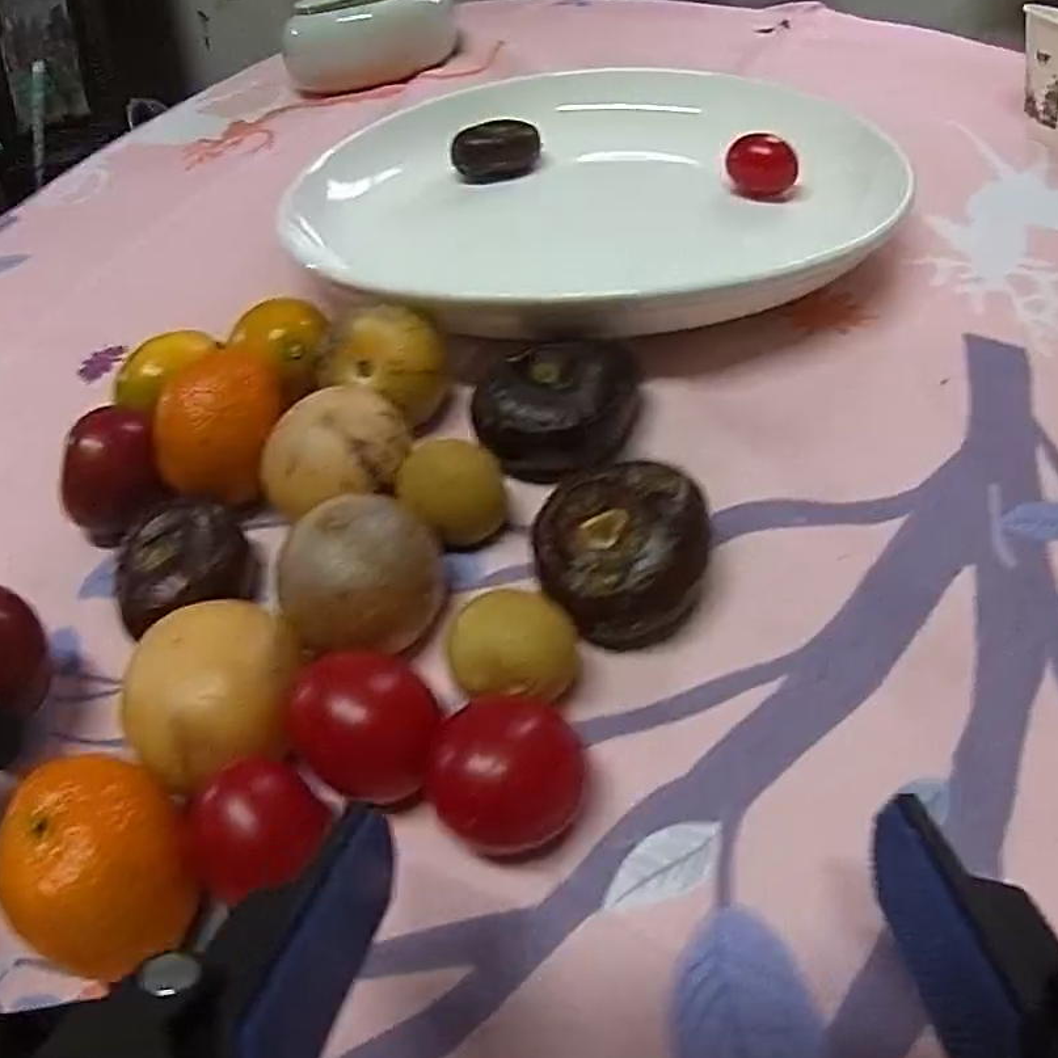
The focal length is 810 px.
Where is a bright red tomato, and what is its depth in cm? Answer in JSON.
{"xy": [256, 823], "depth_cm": 13.2}
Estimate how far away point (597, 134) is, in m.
0.358
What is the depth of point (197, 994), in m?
0.066
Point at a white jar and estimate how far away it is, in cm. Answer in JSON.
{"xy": [380, 25], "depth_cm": 45.3}
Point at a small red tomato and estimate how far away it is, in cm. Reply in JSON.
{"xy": [511, 764], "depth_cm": 14.1}
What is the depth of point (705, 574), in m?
0.195
